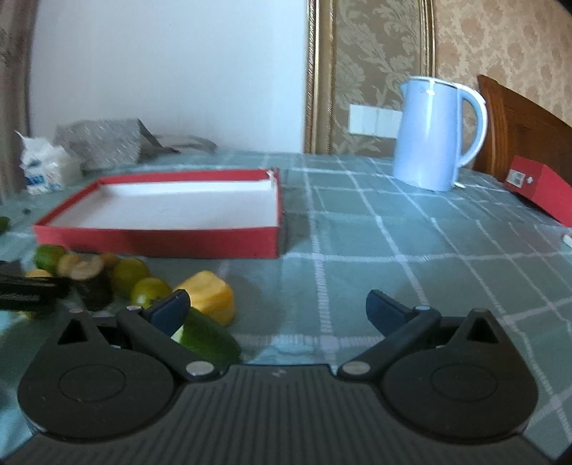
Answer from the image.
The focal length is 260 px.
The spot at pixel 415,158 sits 48.0 centimeters from the camera.
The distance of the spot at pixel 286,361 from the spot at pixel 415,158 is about 48.1 centimeters.
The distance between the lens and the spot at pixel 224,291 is 18.2 centimeters.
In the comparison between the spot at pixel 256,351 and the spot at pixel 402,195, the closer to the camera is the spot at pixel 256,351.
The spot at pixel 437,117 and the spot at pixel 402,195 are 18.6 centimeters apart.
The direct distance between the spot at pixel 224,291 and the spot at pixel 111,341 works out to 11.0 centimeters.
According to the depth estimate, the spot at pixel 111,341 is 7.4 centimeters from the camera.
